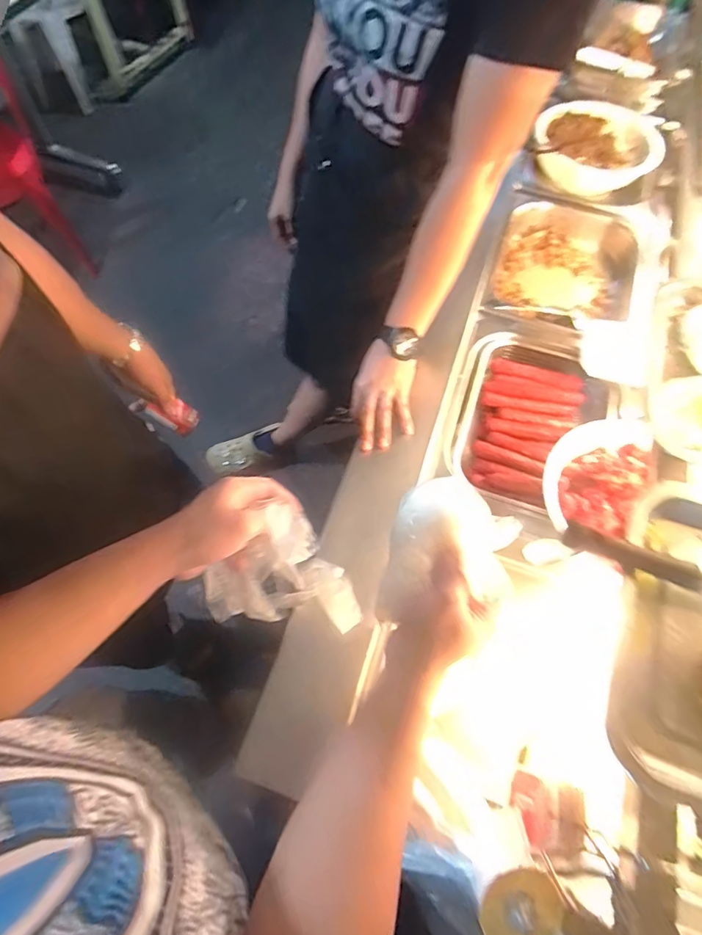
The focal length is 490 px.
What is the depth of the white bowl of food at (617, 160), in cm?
102.5
